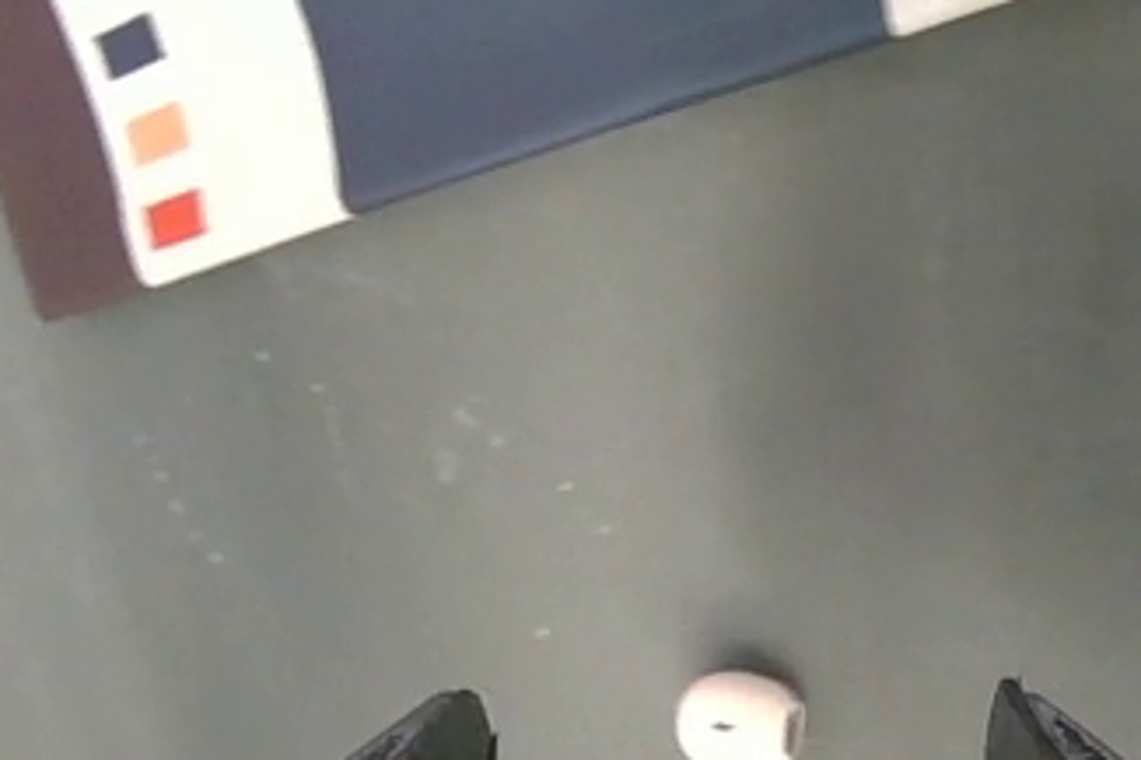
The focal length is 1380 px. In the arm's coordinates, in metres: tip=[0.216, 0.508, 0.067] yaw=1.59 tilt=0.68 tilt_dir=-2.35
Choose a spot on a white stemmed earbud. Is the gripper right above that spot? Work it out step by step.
White stemmed earbud: at (740, 723)
Where the gripper would land: (921, 556)
Offset right in the picture: about -0.024 m
Offset up in the picture: about -0.029 m
Picture right, in the arm's axes = (cos(yaw), sin(yaw)) = (cos(1.59), sin(1.59)) = (-0.019, 1.000)
Picture up, in the arm's axes = (-sin(yaw), cos(yaw)) = (-1.000, -0.019)
Move = offset right * picture right + offset up * picture up = -0.024 * (-0.019, 1.000) + (-0.029) * (-1.000, -0.019) = (0.029, -0.023) m
New position = tip + move = (0.216, 0.508) + (0.029, -0.023) = (0.245, 0.485) m
Distance to move = sqrt(0.029^2 + (-0.023)^2) = 0.037 m
Lined up (within 0.02 m)? 0.037 >= 0.02, so no
